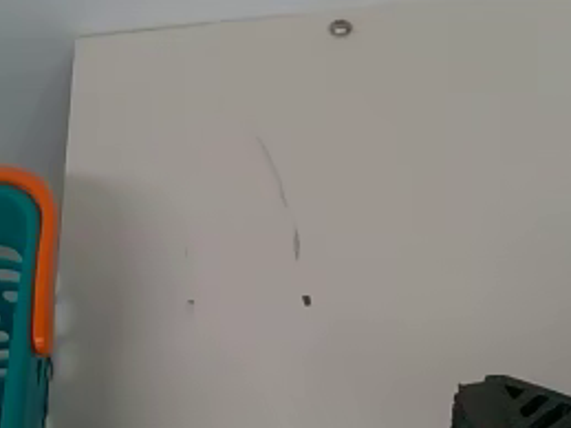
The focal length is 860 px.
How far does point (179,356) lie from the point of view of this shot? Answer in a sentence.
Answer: The distance between the lens and point (179,356) is 41.2 cm.
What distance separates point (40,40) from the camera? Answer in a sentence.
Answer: The camera sees point (40,40) at a depth of 56.8 cm.
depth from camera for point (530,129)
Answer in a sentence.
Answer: Along the camera's viewing axis, point (530,129) is 49.6 cm out.
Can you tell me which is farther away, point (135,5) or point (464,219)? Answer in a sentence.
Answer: Between point (464,219) and point (135,5), the one that lies farther from the camera is point (135,5).
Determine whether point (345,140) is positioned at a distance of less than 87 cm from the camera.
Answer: Yes.
